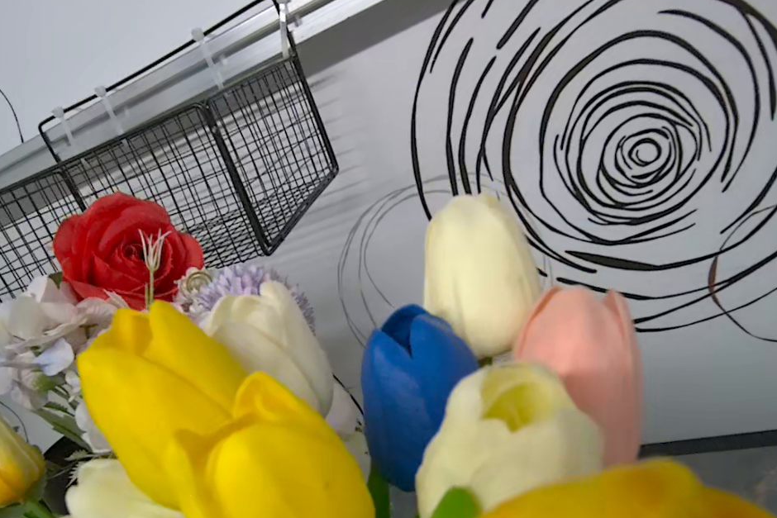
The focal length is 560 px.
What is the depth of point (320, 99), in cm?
46.7
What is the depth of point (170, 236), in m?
0.324
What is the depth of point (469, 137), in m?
0.450
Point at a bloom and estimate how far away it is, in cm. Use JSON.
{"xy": [415, 354], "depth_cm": 13.3}
